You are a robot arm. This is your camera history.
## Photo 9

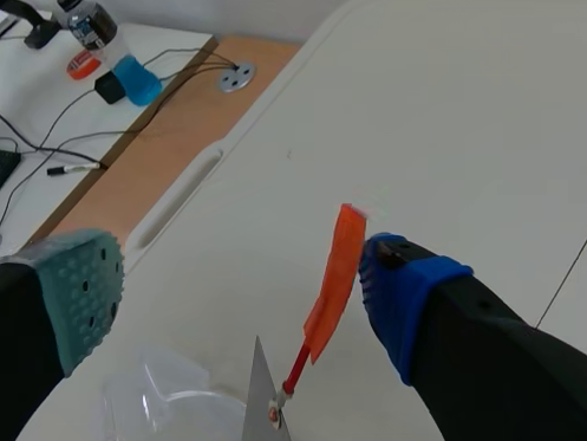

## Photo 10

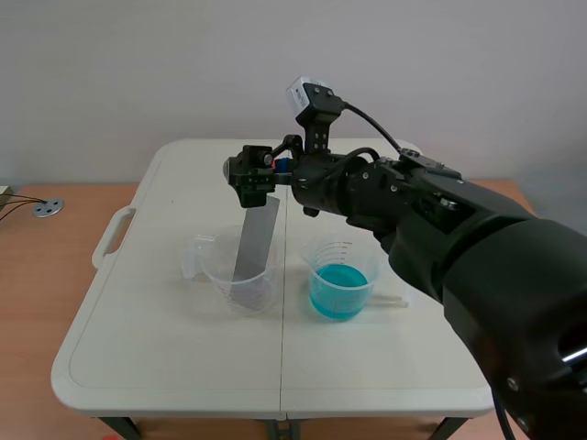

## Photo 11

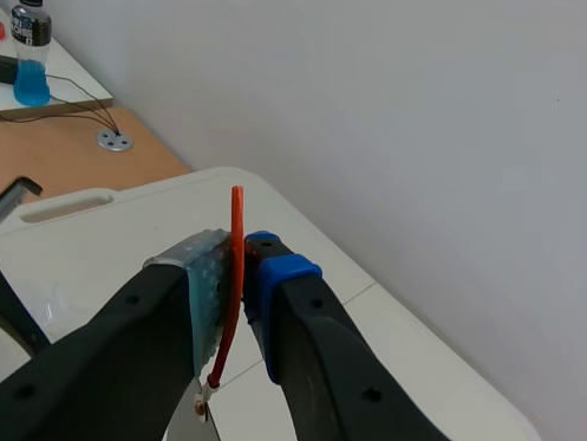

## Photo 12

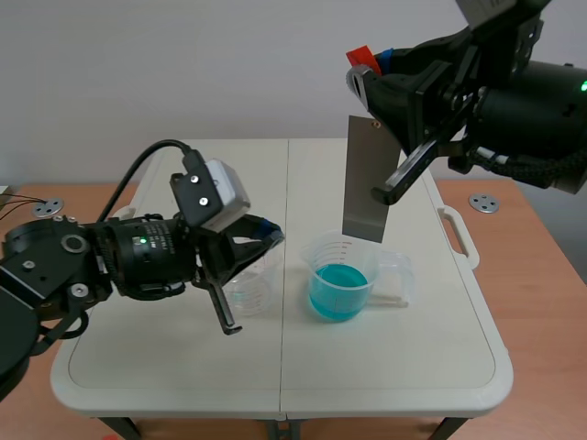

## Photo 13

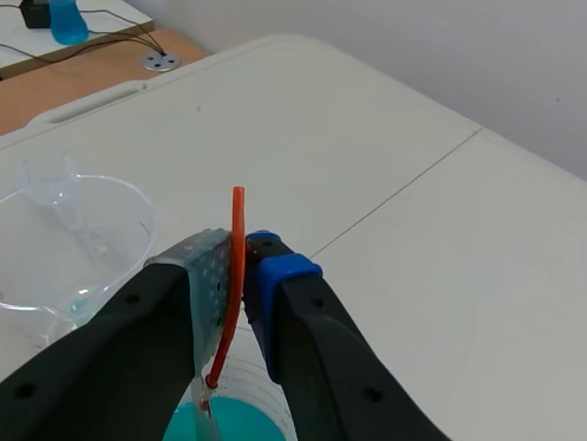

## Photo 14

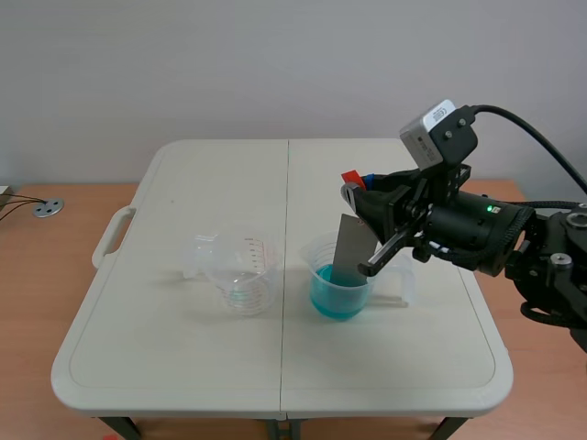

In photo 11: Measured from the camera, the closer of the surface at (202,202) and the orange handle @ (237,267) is the orange handle @ (237,267).
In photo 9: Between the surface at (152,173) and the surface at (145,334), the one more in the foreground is the surface at (145,334).
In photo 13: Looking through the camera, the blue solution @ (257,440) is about 231 mm away.
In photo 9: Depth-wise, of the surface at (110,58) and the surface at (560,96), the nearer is the surface at (560,96).
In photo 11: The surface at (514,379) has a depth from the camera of 659 mm.
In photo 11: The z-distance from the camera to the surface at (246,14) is 782 mm.
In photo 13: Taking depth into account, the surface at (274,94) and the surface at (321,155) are 103 mm apart.
